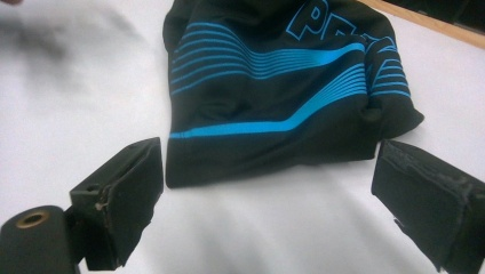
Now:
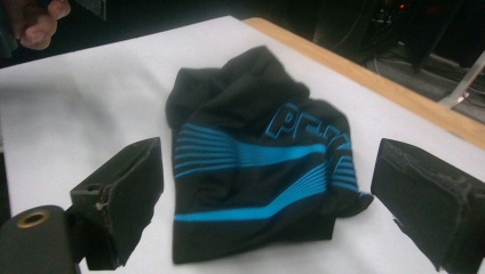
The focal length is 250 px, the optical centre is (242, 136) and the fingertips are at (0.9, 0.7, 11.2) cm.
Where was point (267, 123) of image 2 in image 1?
[287, 21]
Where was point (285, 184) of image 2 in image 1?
[312, 90]
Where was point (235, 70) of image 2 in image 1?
out of view
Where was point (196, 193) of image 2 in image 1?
[196, 107]
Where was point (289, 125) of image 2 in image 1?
[316, 24]
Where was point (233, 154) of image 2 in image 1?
[244, 60]
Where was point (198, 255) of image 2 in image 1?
[198, 175]
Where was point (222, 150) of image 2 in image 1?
[229, 50]
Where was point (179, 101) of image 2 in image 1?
[178, 11]
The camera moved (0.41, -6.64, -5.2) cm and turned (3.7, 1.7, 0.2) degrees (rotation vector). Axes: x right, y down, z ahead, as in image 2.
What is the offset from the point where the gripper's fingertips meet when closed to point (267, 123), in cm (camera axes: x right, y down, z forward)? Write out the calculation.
Same point in image 1: (287, 21)
Lens distortion: small
With the camera's turn undone = (287, 21) rotated by (-3.7, -1.7, -0.2) degrees = (278, 40)
Shift in y = 40 - 123 = -83 px
Pixels from centre = 40 - 136 = -96 px
Depth = (focal length * move down - pixels from centre * move ahead) / shift = (250 * (-6.64) - (-96) * (-5.2)) / (-83) = (-1660 - 499.2) / (-83) = -2159.2 / (-83) = 26.0 cm
Right of the camera = (x - centre x) * depth / focal length = (267 - 242) * 26.0 / 250 = 2.6 cm
Down from the camera = (y - centre y) * depth / focal length = (123 - 136) * 26.0 / 250 = -1.4 cm
Offset = (right, down, depth) - fingertips = (2.6, -1.4, 26.0) - (0.9, 0.7, 11.2) = (1.7, -2.1, 14.8) cm
Between the fingers? no
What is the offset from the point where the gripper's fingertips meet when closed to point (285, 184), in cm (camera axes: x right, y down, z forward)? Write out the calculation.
Same point in image 1: (312, 90)
Lens distortion: small
With the camera's turn undone = (312, 90) rotated by (-3.7, -1.7, -0.2) degrees = (303, 107)
Shift in y = 107 - 184 = -77 px
Pixels from centre = 107 - 136 = -29 px
Depth = (focal length * move down - pixels from centre * move ahead) / shift = (250 * (-6.64) - (-29) * (-5.2)) / (-77) = (-1660 - 150.8) / (-77) = -1810.8 / (-77) = 23.5 cm
Right of the camera = (x - centre x) * depth / focal length = (285 - 242) * 23.5 / 250 = 4.0 cm
Down from the camera = (y - centre y) * depth / focal length = (184 - 136) * 23.5 / 250 = 4.5 cm
Offset = (right, down, depth) - fingertips = (4.0, 4.5, 23.5) - (0.9, 0.7, 11.2) = (3.1, 3.8, 12.3) cm
Between the fingers? no
